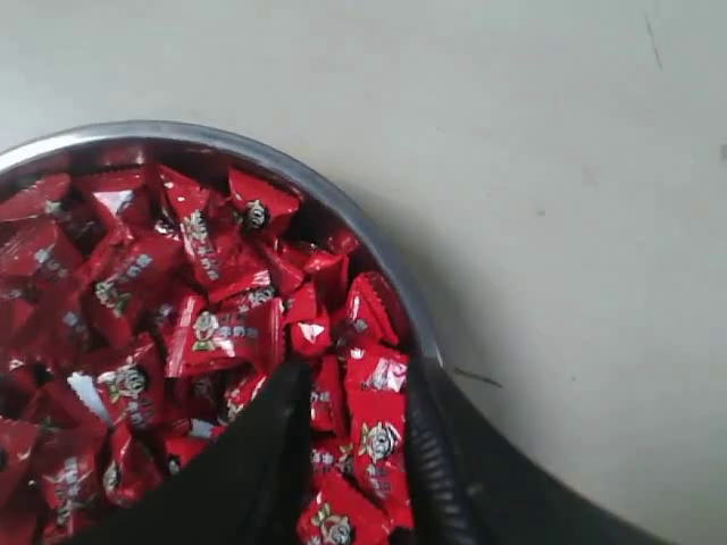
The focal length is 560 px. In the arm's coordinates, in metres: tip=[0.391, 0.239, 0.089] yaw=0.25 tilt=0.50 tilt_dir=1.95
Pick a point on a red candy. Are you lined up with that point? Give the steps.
Red candy: pixel (339, 516)
Going straight down, the gripper lands at: (371, 367)
Error right in the image ≈ -0.011 m
Error up in the image ≈ -0.052 m
Image right, in the arm's axes = (cos(yaw), sin(yaw)) = (cos(0.25), sin(0.25)) = (0.969, 0.247)
Image up, in the arm's axes = (-sin(yaw), cos(yaw)) = (-0.247, 0.969)
Move = error right * image right + error up * image up = -0.011 * (0.969, 0.247) + (-0.052) * (-0.247, 0.969) = (0.002, -0.053) m
Goal = tip + move = (0.391, 0.239) + (0.002, -0.053) = (0.393, 0.186) m
Distance to move = sqrt(0.002^2 + (-0.053)^2) = 0.053 m
Lined up (within 0.02 m)? 0.053 >= 0.02, so no
